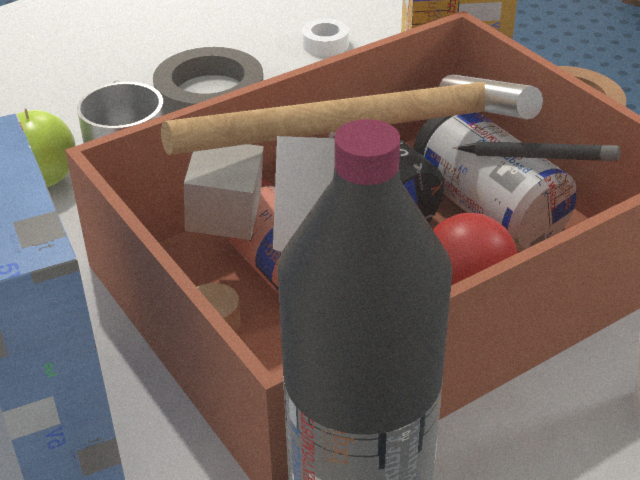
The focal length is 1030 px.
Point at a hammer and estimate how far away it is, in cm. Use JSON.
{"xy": [349, 110], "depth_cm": 80.7}
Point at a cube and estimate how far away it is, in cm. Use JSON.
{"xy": [223, 191], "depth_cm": 77.2}
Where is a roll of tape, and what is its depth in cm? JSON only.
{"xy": [325, 37], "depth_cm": 113.8}
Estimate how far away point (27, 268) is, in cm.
55.7
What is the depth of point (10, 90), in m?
1.10
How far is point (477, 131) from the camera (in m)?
0.89
